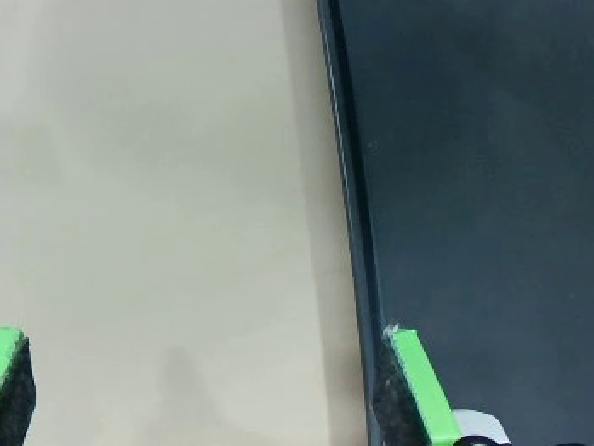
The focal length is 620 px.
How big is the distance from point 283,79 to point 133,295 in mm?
114

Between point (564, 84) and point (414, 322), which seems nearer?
point (414, 322)

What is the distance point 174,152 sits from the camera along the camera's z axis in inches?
9.99

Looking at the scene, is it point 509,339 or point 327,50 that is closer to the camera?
point 327,50

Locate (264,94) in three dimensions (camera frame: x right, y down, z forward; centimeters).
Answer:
(-1.4, -5.6, 26.5)

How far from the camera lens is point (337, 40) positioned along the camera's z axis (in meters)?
0.269

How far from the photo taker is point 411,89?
28.1 cm

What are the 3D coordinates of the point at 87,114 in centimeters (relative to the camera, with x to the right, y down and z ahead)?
(-8.7, -4.5, 24.5)

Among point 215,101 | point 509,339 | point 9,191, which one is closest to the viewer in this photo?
point 9,191

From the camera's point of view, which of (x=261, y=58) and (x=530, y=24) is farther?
(x=530, y=24)

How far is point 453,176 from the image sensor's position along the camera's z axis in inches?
11.16

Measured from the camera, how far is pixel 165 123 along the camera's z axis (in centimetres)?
25.3

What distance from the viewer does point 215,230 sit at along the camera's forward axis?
0.841ft

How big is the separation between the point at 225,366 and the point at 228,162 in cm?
8.7

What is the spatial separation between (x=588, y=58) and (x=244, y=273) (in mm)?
224

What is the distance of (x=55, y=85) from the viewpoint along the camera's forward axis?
24.2 centimetres

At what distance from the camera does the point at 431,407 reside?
0.116 metres

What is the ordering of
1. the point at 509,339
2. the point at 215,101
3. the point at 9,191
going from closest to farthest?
the point at 9,191
the point at 215,101
the point at 509,339

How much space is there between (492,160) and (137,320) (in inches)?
7.12

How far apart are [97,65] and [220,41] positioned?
55 mm

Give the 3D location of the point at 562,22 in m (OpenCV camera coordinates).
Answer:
(0.151, -0.106, 0.309)

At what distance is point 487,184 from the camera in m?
0.288

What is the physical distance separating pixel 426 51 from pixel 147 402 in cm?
20.4
